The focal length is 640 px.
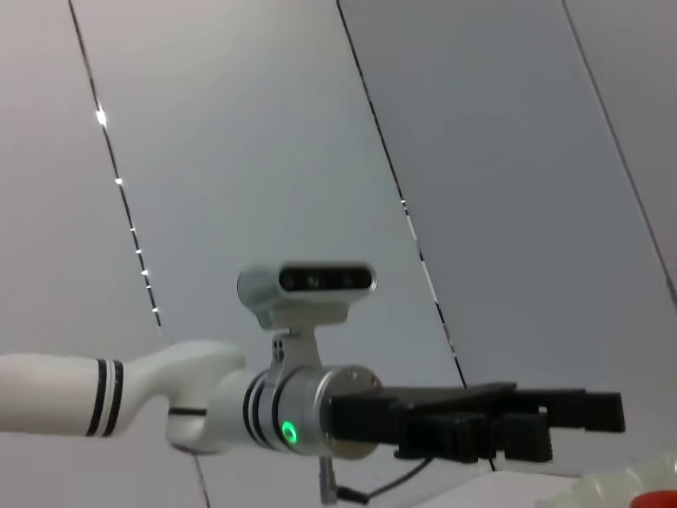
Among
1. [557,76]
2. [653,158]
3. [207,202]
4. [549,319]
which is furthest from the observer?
[207,202]

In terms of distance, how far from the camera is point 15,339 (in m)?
0.805

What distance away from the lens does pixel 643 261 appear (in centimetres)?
64.1

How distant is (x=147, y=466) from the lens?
82.2cm

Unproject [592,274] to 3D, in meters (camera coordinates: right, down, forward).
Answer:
(0.269, 0.020, 0.702)

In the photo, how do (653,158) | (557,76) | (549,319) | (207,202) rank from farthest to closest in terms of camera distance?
(207,202), (549,319), (557,76), (653,158)

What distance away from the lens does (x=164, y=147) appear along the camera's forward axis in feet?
3.006

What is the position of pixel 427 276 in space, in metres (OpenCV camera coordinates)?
(0.127, 0.032, 0.984)

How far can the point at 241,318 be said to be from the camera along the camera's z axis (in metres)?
0.893

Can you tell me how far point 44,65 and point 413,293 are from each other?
2.017ft

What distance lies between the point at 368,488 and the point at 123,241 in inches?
18.75

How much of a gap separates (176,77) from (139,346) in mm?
393

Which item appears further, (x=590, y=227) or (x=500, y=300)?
(x=500, y=300)

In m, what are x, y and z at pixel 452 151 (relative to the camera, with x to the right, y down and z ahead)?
(0.145, -0.141, 0.869)

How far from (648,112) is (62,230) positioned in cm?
70.8

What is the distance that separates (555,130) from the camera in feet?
2.308

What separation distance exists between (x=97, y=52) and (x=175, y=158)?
0.185 m

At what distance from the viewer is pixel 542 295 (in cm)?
77.8

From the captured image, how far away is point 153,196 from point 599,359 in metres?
0.611

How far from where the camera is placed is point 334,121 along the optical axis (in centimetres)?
99.9

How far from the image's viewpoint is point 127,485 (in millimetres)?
810

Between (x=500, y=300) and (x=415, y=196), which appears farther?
(x=415, y=196)

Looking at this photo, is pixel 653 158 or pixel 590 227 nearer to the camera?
pixel 653 158
